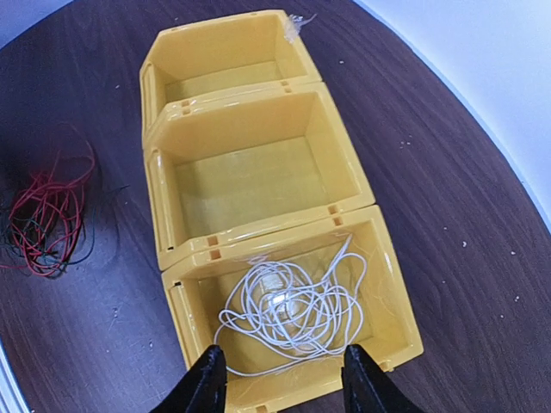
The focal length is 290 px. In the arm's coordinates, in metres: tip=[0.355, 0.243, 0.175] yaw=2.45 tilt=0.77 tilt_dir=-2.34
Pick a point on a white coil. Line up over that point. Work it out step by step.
White coil: pixel (297, 317)
Spot straight below the gripper: (272, 330)
Offset right in the picture ≈ 0.022 m
Offset up in the picture ≈ 0.010 m
Picture right, in the arm's axes = (cos(yaw), sin(yaw)) = (cos(2.45), sin(2.45)) = (-0.770, 0.638)
Picture up, in the arm's axes = (-sin(yaw), cos(yaw)) = (-0.638, -0.770)
Move = offset right × picture right + offset up × picture up = 0.022 × (-0.770, 0.638) + 0.010 × (-0.638, -0.770) = (-0.023, 0.006) m
Target = tip + move = (0.355, 0.243) + (-0.023, 0.006) = (0.332, 0.249) m
Distance to move = √((-0.023)² + 0.006²) = 0.024 m
Already lined up (within 0.02 m)? 0.024 ≥ 0.02, so no
